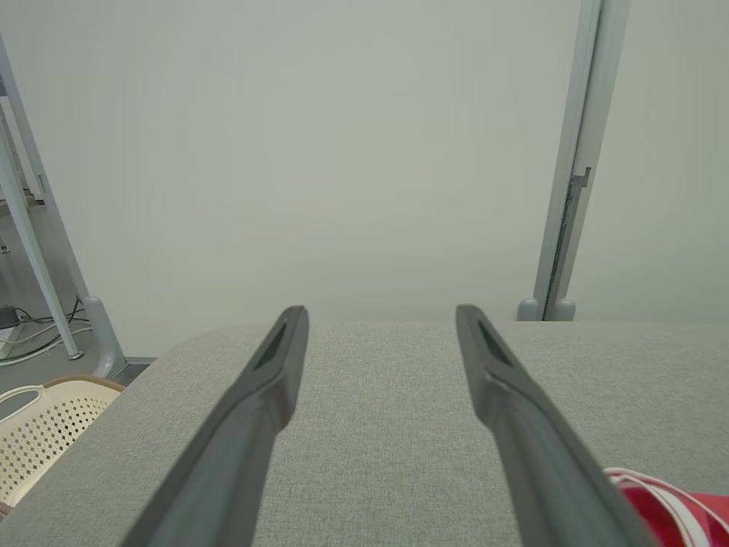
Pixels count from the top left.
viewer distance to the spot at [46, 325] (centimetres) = 128.6
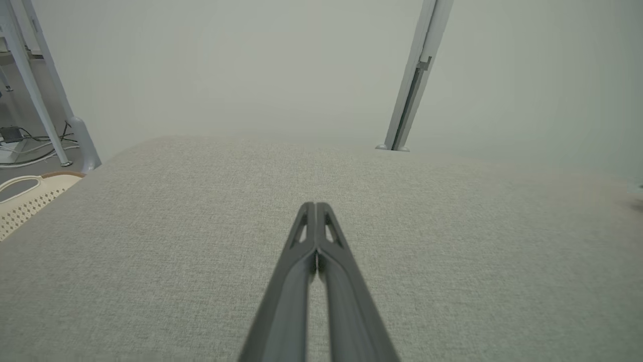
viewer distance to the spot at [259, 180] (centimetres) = 32.0
